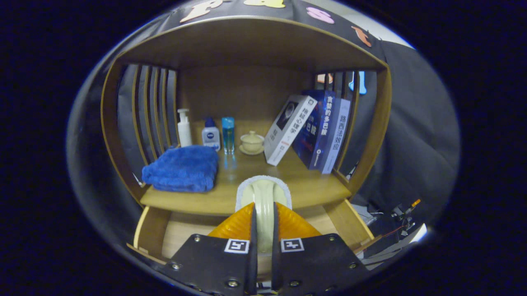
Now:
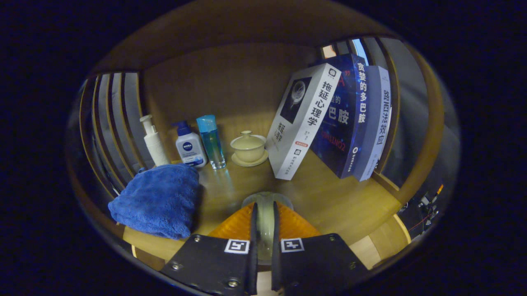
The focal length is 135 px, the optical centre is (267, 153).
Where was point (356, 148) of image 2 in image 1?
[319, 150]
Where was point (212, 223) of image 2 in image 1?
[224, 186]
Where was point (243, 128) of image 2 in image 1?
[250, 128]
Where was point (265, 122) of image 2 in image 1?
[265, 126]
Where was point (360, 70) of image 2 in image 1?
[329, 102]
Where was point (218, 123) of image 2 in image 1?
[235, 122]
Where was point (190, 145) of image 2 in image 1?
[212, 135]
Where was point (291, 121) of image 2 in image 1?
[281, 129]
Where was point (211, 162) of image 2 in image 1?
[224, 148]
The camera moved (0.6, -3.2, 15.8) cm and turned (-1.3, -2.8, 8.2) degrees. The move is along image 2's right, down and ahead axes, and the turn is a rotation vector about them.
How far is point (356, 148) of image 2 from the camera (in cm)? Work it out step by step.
Match in image 1: (319, 150)
Lens distortion: too large to triangulate
Depth by eye ≈ 20.3 cm
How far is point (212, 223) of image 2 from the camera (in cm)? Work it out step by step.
Match in image 1: (224, 186)
Lens distortion: too large to triangulate
Depth by eye ≈ 16.9 cm
